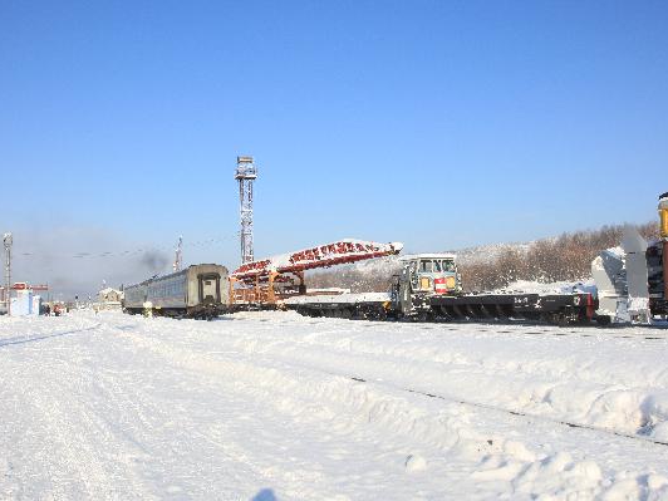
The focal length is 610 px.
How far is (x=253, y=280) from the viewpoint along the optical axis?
1845 inches

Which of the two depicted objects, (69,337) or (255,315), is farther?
(255,315)

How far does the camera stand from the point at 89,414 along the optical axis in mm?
9056

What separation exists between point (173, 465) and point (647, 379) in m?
7.65

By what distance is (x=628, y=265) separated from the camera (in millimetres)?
19391

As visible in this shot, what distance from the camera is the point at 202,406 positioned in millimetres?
9795

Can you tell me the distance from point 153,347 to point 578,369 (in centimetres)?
1436

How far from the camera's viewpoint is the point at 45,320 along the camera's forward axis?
55.4 meters

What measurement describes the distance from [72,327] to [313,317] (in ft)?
53.3

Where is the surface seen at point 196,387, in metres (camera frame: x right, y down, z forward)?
(-2.67, 2.66, 11.82)

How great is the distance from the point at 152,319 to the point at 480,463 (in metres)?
40.4

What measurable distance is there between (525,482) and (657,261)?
1525 centimetres

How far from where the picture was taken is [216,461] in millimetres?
6552

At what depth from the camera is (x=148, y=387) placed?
11.8 meters

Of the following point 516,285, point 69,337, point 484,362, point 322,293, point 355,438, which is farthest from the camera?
point 322,293

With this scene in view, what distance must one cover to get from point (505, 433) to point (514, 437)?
0.60 ft

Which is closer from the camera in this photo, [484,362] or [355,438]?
[355,438]

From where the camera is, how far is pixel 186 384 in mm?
12171

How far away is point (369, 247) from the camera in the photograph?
123 ft

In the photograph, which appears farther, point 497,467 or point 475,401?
point 475,401

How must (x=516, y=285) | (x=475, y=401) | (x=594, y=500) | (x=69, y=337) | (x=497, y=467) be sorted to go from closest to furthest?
(x=594, y=500) < (x=497, y=467) < (x=475, y=401) < (x=69, y=337) < (x=516, y=285)

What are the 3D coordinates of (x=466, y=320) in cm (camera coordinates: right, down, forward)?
(564, 300, 2597)

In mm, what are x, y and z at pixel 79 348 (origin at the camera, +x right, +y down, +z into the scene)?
(-9082, 3501, 21675)
